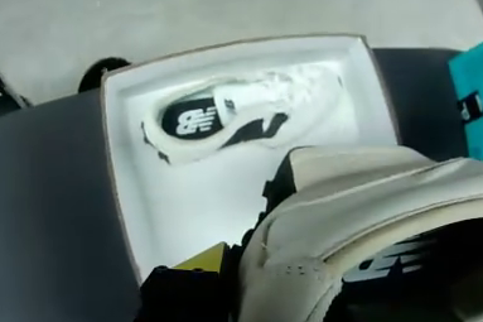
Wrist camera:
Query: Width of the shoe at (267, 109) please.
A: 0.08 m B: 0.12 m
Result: A: 0.08 m
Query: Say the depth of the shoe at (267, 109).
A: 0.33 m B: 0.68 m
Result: A: 0.33 m
